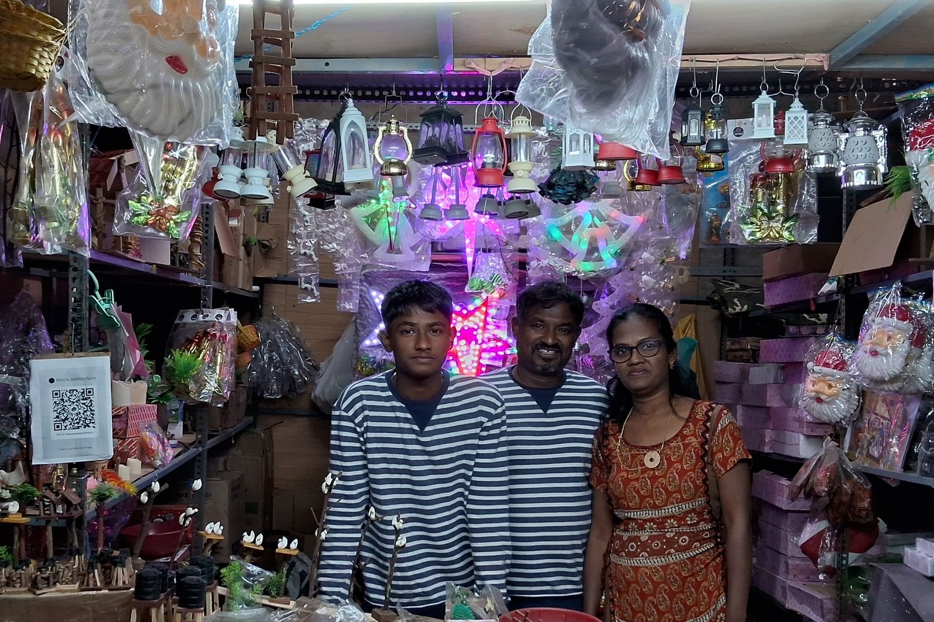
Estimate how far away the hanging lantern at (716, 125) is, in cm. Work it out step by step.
Endpoints: (718, 94), (711, 154)
Physical size ~ 18.1 cm
Size in pixels = sqrt((718 - 711)**2 + (154 - 94)**2) = 60 px
Focal length ~ 1010 px
Distance = focal length * physical size / size in pixels = 1010 * 18.1 / 60 = 304.7 cm
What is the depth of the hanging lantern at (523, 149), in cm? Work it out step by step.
Endpoints: (521, 113), (522, 194)
Physical size ~ 25.2 cm
Size in pixels = sqrt((522 - 521)**2 + (194 - 113)**2) = 81 px
Distance = focal length * physical size / size in pixels = 1010 * 25.2 / 81 = 314.2 cm
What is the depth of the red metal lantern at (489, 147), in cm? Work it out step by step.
Endpoints: (489, 116), (489, 186)
Physical size ~ 22.8 cm
Size in pixels = 186 - 116 = 70 px
Distance = focal length * physical size / size in pixels = 1010 * 22.8 / 70 = 329.0 cm
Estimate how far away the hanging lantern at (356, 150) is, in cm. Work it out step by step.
Endpoints: (349, 98), (357, 189)
Physical size ~ 27.2 cm
Size in pixels = sqrt((357 - 349)**2 + (189 - 98)**2) = 91 px
Distance = focal length * physical size / size in pixels = 1010 * 27.2 / 91 = 301.9 cm
